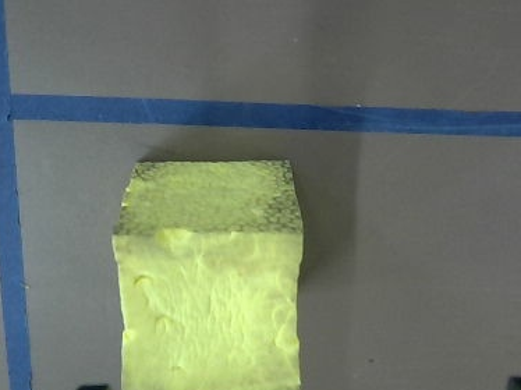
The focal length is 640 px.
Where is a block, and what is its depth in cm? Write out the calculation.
Location: (208, 234)
Edges: (118, 281), (296, 276)
Apparent span = √((296 - 118)² + (281 - 276)²) = 178 px
Actual span ≈ 5.5 cm
Distance from the camera = focal length × actual span / apparent span = 640 × 5.5 / 178 = 19.8 cm
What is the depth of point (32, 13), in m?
0.230
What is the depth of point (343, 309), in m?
0.273
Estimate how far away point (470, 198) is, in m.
0.258
